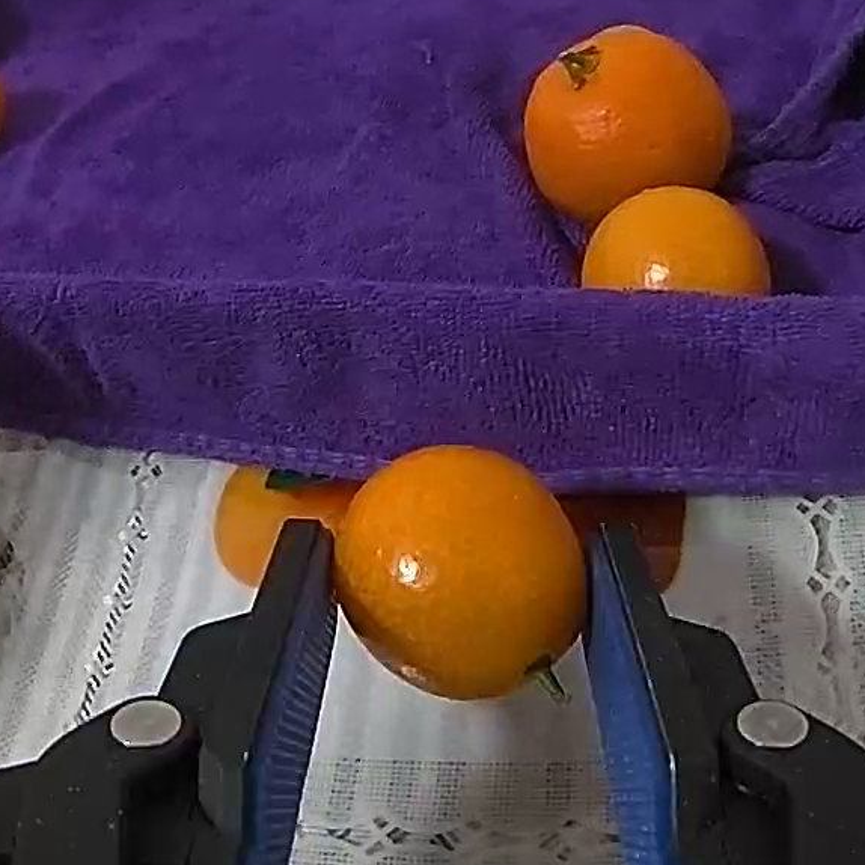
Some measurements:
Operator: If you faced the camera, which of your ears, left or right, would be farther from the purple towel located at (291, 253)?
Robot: left
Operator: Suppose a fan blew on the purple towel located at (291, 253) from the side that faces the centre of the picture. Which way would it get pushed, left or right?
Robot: left
